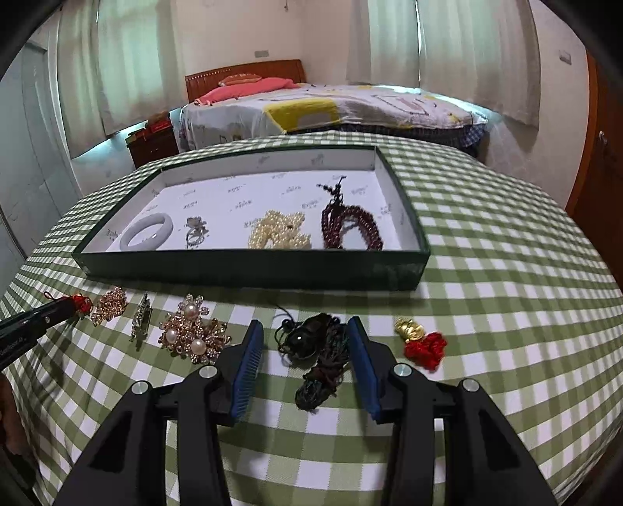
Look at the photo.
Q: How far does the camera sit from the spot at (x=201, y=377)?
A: Along the camera's viewing axis, the spot at (x=201, y=377) is 7.0 centimeters out.
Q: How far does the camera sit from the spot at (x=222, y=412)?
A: Along the camera's viewing axis, the spot at (x=222, y=412) is 6.1 centimeters out.
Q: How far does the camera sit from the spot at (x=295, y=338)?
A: Along the camera's viewing axis, the spot at (x=295, y=338) is 11.9 centimeters out.
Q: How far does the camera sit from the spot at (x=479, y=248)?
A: Along the camera's viewing axis, the spot at (x=479, y=248) is 17.3 centimeters out.
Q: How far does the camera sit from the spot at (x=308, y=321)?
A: Along the camera's viewing axis, the spot at (x=308, y=321) is 12.7 centimeters out.
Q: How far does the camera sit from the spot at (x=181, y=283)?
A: Along the camera's viewing axis, the spot at (x=181, y=283) is 16.8 centimeters out.
